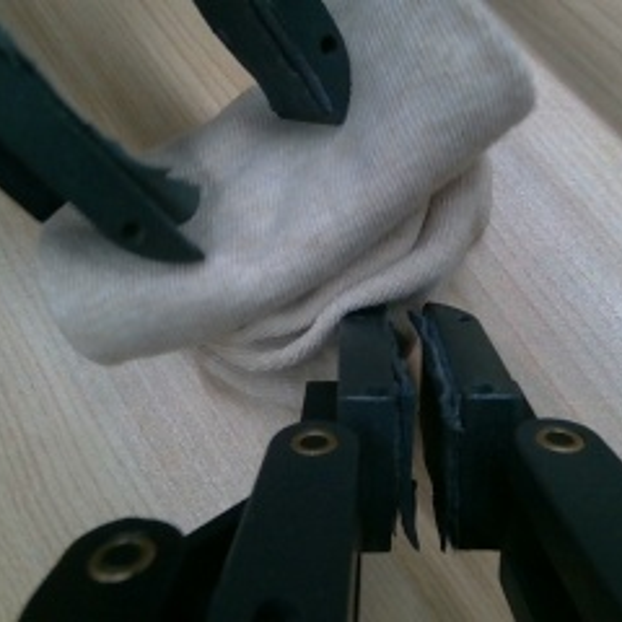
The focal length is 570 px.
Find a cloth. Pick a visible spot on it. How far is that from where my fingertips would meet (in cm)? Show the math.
Where the fingertips would meet: pixel (401, 343), depth ≈ 11.2 cm
Cloth: pixel (340, 218), depth ≈ 8.6 cm
Ahead = object depth − fingertip depth = 8.6 − 11.2 = -2.6 cm
Right of the fingertips ≈ -1.1 cm
Down from the fingertips ≈ -2.1 cm
Straight-line distance = √(ahead² + right² + down²) = √((-2.6)² + (-1.1)² + (-2.1)²) = 3.5 cm
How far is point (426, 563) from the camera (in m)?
0.107
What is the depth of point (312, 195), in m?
0.089
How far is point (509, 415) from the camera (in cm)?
6.4
